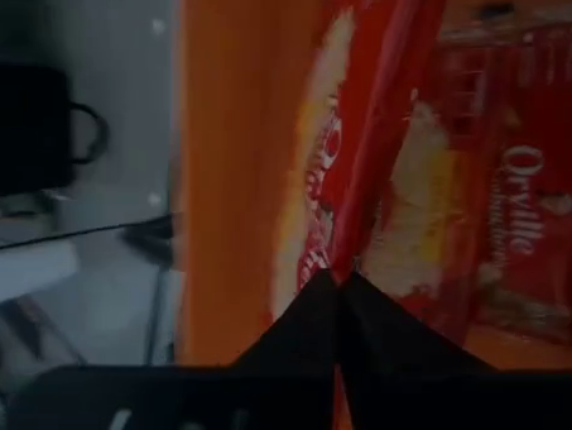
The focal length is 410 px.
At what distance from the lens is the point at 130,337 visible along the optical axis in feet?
6.973

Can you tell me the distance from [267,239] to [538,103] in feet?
0.480

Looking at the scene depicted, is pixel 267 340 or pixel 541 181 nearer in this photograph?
pixel 267 340

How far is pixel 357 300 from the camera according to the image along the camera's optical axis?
0.084 metres

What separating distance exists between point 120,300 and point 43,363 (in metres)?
1.379

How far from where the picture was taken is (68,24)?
1880mm

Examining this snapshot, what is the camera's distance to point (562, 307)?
0.637ft

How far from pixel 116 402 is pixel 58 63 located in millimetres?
2354

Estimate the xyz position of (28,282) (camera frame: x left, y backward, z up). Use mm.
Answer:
(1314, -2125, -346)

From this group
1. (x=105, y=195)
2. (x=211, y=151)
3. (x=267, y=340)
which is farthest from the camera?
(x=105, y=195)

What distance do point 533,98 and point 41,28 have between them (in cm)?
240.4

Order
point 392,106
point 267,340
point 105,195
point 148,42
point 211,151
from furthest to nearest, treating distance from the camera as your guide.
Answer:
point 105,195 > point 148,42 > point 211,151 > point 392,106 > point 267,340

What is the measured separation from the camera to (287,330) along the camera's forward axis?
70 millimetres

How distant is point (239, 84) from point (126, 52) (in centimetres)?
171.9

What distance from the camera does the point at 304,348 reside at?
0.064 meters

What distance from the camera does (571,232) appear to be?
7.34 inches

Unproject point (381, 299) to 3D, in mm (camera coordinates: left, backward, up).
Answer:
(-20, -84, -18)

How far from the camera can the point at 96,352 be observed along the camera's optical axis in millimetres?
2403

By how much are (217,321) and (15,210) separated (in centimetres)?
276.4

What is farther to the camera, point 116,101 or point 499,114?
point 116,101

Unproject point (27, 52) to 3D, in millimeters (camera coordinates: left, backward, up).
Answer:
(1328, -2148, 833)

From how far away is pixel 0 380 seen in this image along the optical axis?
3.235 m

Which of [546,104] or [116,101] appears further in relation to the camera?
[116,101]
